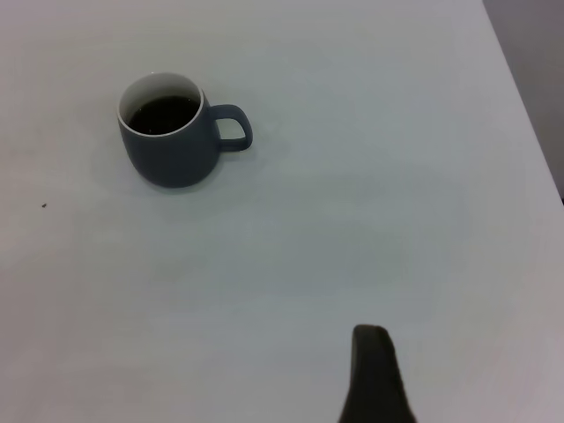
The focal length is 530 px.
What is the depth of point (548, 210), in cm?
54.7
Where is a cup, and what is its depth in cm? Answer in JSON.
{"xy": [174, 159], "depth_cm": 51.5}
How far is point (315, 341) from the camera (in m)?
0.48
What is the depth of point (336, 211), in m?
0.55
